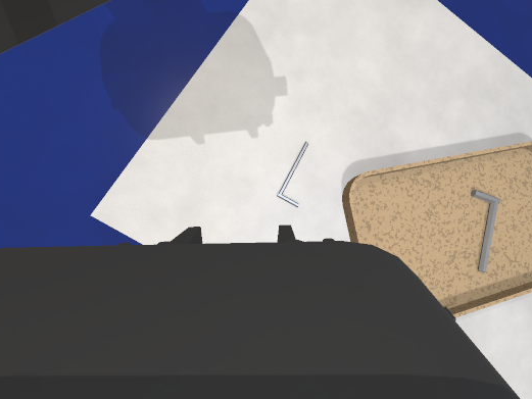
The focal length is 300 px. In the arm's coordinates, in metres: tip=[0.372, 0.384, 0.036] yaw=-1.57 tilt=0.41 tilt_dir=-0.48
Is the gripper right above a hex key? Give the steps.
Hex key: at (289, 177)
Where the gripper would land: (236, 236)
Offset right in the picture ~ 0.044 m
Offset up in the picture ~ 0.049 m
Picture right, in the arm's axes = (cos(yaw), sin(yaw)) = (cos(-1.57), sin(-1.57)) = (0.001, -1.000)
Picture up, in the arm's axes = (-sin(yaw), cos(yaw)) = (1.000, 0.001)
Move = offset right * picture right + offset up * picture up = 0.044 * (0.001, -1.000) + 0.049 * (1.000, 0.001) = (0.049, -0.044) m
Goal = tip + move = (0.372, 0.384) + (0.049, -0.044) = (0.421, 0.340) m
Length of the move = sqrt(0.049**2 + (-0.044)**2) = 0.066 m
Lined up (within 0.02 m)? 0.066 >= 0.02, so no
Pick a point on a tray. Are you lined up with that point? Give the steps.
Tray: at (454, 222)
Where the gripper would land: (236, 236)
Offset right in the picture ~ 0.205 m
Offset up in the picture ~ 0.008 m
Picture right, in the arm's axes = (cos(yaw), sin(yaw)) = (cos(-1.57), sin(-1.57)) = (0.001, -1.000)
Picture up, in the arm's axes = (-sin(yaw), cos(yaw)) = (1.000, 0.001)
Move = offset right * picture right + offset up * picture up = 0.205 * (0.001, -1.000) + 0.008 * (1.000, 0.001) = (0.008, -0.205) m
Goal = tip + move = (0.372, 0.384) + (0.008, -0.205) = (0.380, 0.179) m
Length of the move = sqrt(0.008**2 + (-0.205)**2) = 0.205 m
Lined up (within 0.02 m)? 0.205 >= 0.02, so no
